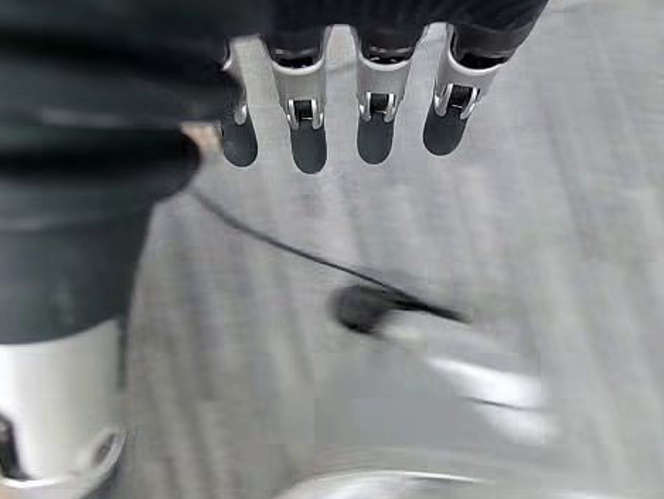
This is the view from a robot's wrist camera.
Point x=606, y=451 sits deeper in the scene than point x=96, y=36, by 54.6 cm.
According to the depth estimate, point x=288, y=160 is 66.7 cm from the camera.
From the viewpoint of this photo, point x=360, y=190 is 65.3 cm away.
